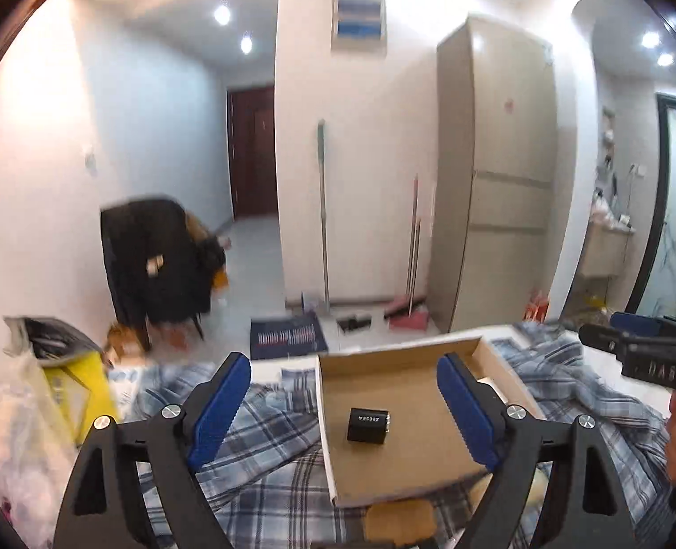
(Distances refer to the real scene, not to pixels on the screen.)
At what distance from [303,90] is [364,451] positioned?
1597mm

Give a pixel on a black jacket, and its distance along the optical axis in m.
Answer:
[158,266], 1.086 m

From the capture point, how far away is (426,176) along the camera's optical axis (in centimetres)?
148.2

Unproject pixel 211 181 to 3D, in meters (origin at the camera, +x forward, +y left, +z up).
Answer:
(3.189, 1.676, 1.231)

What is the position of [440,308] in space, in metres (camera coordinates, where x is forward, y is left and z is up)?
(1.530, -0.605, -0.201)

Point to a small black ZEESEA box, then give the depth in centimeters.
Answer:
(369, 426), 24.4 centimeters

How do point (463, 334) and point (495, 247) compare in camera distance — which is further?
point (495, 247)

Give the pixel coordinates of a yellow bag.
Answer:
(64, 390)

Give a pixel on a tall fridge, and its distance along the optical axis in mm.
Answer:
[500, 181], 1030 mm

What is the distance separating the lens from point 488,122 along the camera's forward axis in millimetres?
917

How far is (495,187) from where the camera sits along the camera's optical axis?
1.044 meters

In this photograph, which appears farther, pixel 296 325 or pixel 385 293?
pixel 385 293

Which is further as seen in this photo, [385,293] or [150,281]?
[385,293]

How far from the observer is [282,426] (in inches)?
10.37

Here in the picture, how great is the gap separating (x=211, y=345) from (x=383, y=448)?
1476 mm

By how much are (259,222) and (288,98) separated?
282.9 centimetres

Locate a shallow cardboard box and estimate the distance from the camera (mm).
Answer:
(391,360), 335 mm

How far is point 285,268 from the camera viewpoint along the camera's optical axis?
5.585 ft

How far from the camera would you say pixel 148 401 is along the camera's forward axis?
24.7 centimetres

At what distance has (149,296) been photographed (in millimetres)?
1109

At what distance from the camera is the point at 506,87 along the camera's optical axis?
0.829 meters

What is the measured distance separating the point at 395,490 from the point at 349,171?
1507 mm
